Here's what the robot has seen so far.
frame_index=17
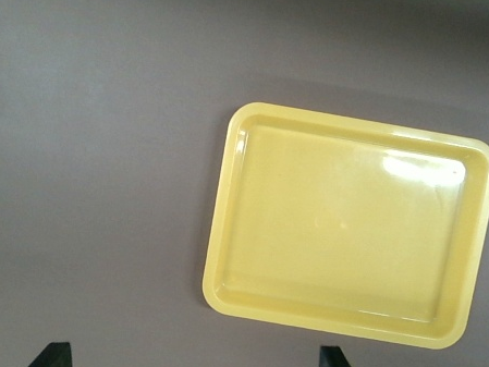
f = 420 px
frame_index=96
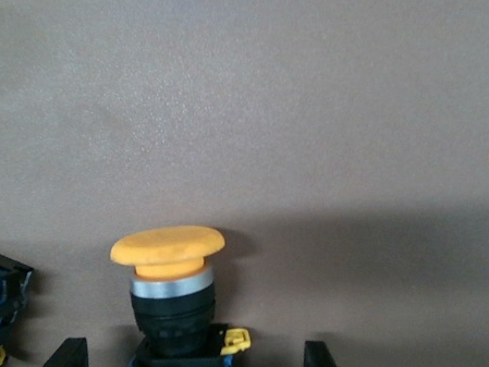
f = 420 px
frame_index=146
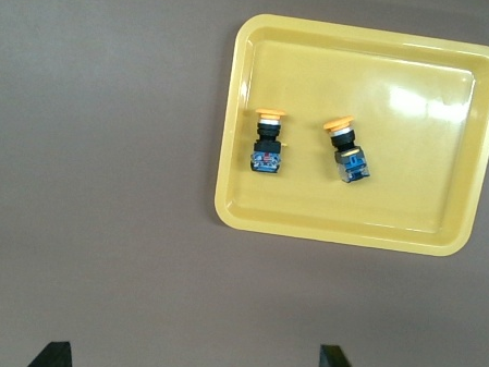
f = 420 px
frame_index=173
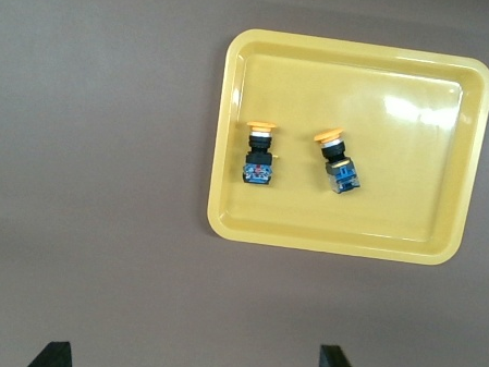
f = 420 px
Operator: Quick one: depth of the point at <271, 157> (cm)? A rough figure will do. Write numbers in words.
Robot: Fifty-four centimetres.
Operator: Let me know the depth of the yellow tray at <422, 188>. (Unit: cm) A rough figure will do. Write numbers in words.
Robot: Fifty-seven centimetres.
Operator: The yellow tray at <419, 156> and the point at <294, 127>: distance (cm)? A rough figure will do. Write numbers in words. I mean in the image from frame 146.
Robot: Seventeen centimetres.
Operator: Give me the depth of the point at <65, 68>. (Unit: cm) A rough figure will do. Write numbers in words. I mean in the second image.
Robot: Sixteen centimetres.
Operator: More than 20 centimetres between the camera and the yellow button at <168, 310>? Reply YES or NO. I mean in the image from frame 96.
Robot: NO.
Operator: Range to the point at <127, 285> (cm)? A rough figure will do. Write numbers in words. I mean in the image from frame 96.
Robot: Sixteen centimetres.
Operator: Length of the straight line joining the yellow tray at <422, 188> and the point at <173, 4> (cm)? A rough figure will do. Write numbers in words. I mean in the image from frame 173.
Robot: Forty centimetres.
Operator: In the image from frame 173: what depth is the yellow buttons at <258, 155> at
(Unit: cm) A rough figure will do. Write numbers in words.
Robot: Fifty-three centimetres.
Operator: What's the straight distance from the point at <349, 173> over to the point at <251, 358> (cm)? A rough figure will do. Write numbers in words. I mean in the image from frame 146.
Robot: Twenty-nine centimetres.
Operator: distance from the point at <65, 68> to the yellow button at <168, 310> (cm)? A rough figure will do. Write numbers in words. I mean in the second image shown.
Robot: Ten centimetres.
